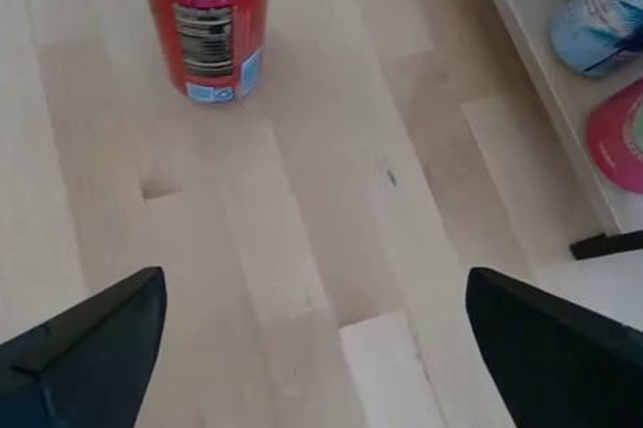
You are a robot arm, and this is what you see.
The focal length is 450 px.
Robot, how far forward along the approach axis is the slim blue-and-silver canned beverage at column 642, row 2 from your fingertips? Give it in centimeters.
16
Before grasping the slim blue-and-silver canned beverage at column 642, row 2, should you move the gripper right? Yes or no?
yes
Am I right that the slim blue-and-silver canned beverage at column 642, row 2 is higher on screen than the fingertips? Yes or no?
yes
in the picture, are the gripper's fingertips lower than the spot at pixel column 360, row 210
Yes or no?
yes
